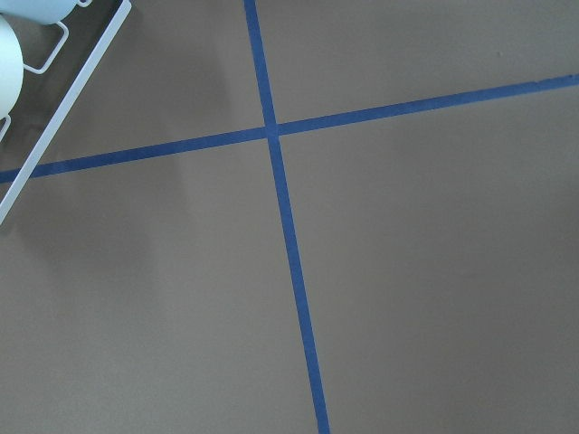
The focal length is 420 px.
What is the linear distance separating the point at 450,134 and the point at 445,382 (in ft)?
0.71

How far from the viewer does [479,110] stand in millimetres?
365

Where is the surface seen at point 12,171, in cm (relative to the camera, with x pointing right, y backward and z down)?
(-23.4, -35.3, -4.1)

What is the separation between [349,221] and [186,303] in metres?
0.16

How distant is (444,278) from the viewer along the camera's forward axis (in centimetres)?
36.6

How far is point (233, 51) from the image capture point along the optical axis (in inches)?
14.13

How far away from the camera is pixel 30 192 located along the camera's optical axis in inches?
14.01

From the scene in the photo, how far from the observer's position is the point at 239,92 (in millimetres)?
360

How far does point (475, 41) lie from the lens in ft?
1.19

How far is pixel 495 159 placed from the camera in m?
0.37

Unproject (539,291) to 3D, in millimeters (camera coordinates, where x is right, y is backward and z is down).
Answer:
(219, -368, 63)

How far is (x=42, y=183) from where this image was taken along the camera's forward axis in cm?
35.6

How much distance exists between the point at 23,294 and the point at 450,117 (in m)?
0.40

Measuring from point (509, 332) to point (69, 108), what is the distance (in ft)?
1.39

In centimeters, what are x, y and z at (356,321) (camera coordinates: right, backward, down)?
(5.8, -36.4, 8.8)

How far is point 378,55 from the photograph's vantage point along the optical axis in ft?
1.19

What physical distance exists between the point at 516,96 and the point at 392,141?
0.12m

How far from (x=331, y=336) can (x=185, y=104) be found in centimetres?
23.5
